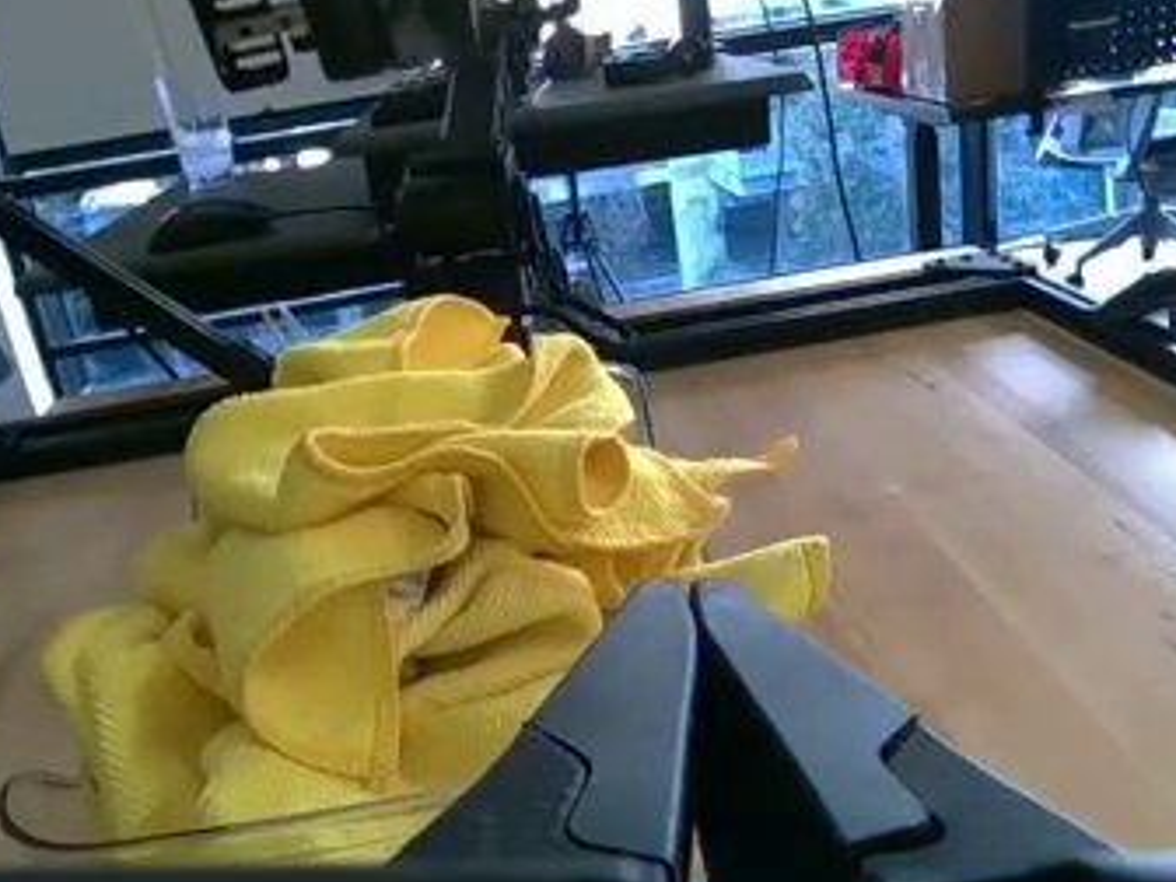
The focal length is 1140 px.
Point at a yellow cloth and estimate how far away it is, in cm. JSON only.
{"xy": [411, 554], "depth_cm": 26.9}
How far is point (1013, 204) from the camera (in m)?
3.486
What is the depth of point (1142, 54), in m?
2.342
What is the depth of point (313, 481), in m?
0.273
